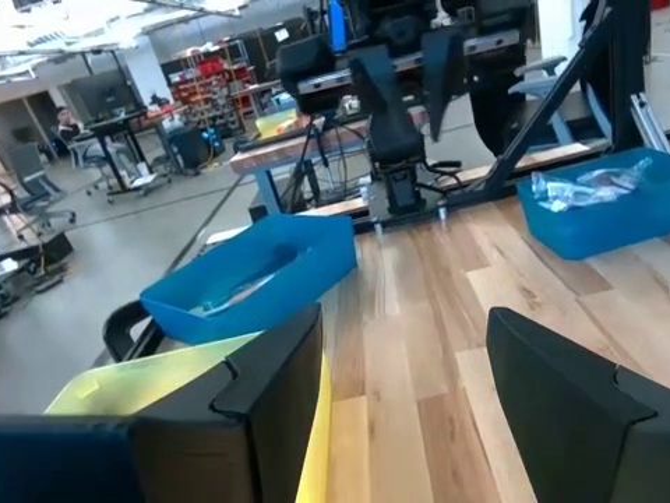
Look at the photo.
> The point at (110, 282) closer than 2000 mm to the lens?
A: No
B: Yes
A
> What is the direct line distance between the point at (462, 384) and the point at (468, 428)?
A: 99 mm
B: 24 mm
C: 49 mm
C
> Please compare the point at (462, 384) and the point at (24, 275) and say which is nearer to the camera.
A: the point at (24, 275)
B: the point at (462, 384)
B
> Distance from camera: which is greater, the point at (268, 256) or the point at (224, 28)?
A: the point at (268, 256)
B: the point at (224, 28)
B
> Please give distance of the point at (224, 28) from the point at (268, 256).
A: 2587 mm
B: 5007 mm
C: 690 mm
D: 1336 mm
B
